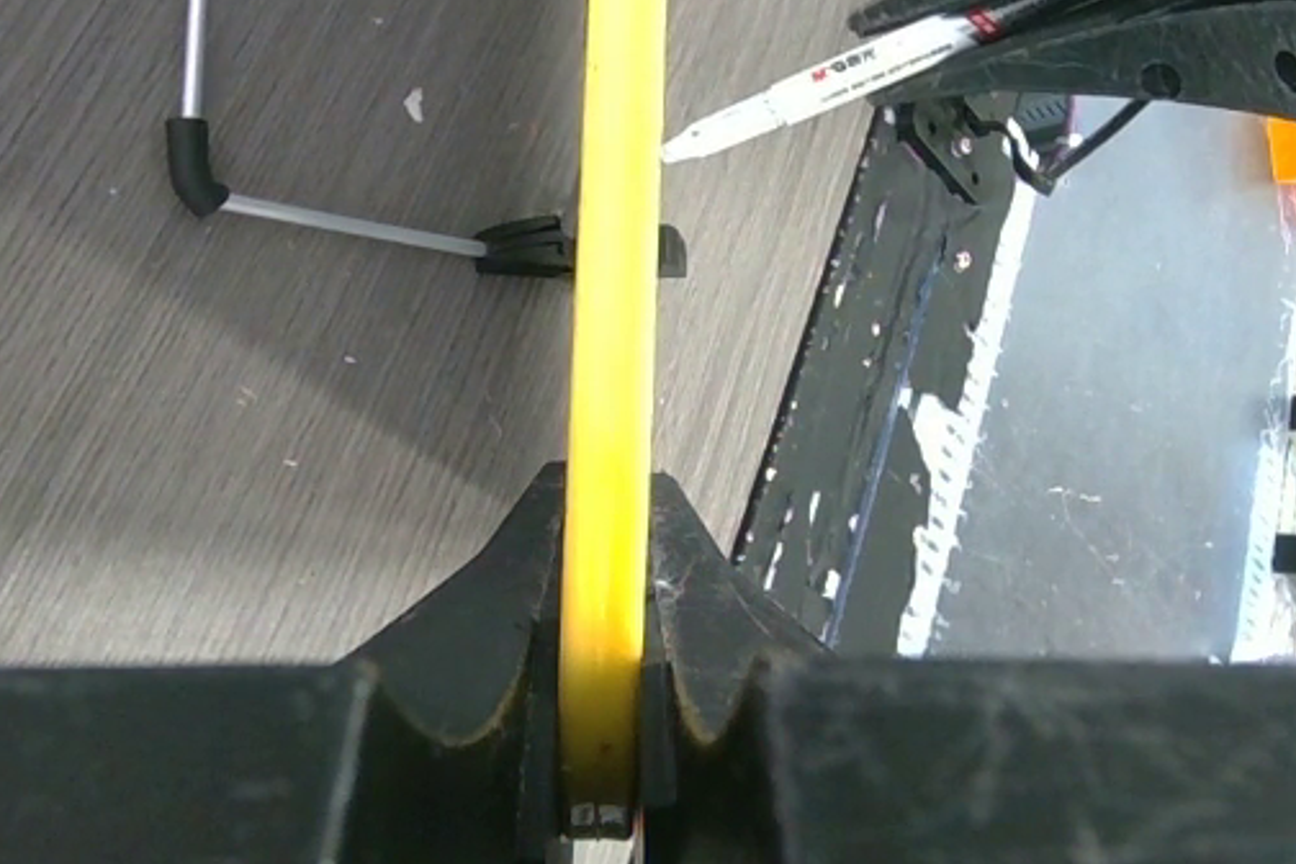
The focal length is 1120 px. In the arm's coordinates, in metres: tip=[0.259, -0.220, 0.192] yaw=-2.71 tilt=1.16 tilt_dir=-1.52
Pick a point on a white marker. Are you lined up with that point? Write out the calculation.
White marker: at (934, 39)
Spot straight below the gripper: (156, 505)
Error right in the image ≈ 0.111 m
Error up in the image ≈ 0.103 m
Image right, in the arm's axes = (cos(yaw), sin(yaw)) = (cos(-2.71), sin(-2.71)) = (-0.908, -0.418)
Image up, in the arm's axes = (-sin(yaw), cos(yaw)) = (0.418, -0.908)
Move = error right × image right + error up × image up = 0.111 × (-0.908, -0.418) + 0.103 × (0.418, -0.908) = (-0.058, -0.140) m
Target = tip + move = (0.259, -0.220) + (-0.058, -0.140) = (0.201, -0.360) m
Length of the move = √((-0.058)² + (-0.140)²) = 0.152 m
Lined up (within 0.02 m)? 0.152 ≥ 0.02, so no
